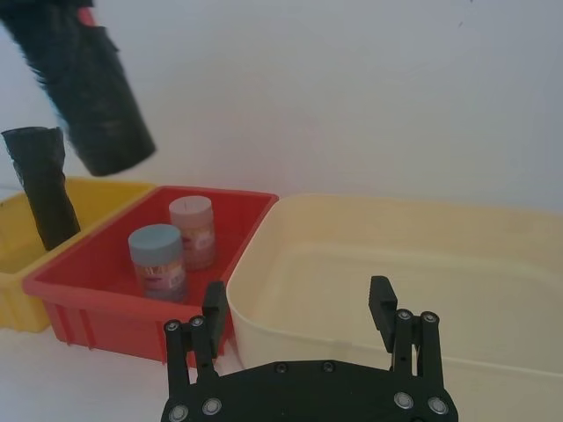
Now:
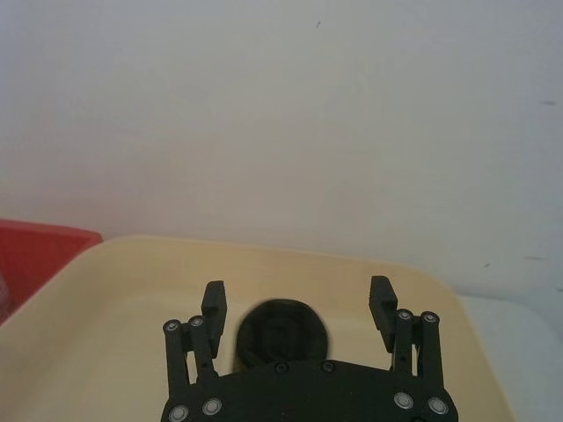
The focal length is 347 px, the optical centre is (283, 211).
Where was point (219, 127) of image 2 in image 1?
[368, 108]
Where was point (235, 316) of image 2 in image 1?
[382, 261]
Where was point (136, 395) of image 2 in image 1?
[328, 306]
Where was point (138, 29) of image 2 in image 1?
[315, 33]
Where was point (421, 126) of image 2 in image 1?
[542, 100]
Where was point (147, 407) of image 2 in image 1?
[340, 314]
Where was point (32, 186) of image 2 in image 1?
[201, 164]
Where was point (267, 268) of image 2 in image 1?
[409, 220]
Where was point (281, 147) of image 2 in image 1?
[419, 123]
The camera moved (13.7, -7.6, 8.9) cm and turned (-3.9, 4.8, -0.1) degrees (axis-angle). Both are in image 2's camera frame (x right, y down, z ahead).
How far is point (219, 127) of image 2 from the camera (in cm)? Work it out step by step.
Same point in image 1: (368, 108)
Lens distortion: small
Corrected for the turn = (368, 108) rotated by (3.9, -4.8, 0.1) degrees = (339, 84)
Shift in x = 339 - 219 = 120 px
Pixels from centre = 339 - 283 = 56 px
Depth = (focal length * move right - pixels from centre * move ahead) / shift = (347 * 13.7 - 56 * 8.9) / 120 = (4753.9 - 498.4) / 120 = 4255.5 / 120 = 35.5 cm
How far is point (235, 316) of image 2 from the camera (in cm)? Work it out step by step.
Same point in image 1: (382, 261)
Lens distortion: small
Corrected for the turn = (382, 261) rotated by (3.9, -4.8, 0.1) degrees = (351, 236)
Shift in x = 351 - 235 = 116 px
Pixels from centre = 351 - 283 = 68 px
Depth = (focal length * move right - pixels from centre * move ahead) / shift = (347 * 13.7 - 68 * 8.9) / 116 = (4753.9 - 605.2) / 116 = 4148.7 / 116 = 35.8 cm
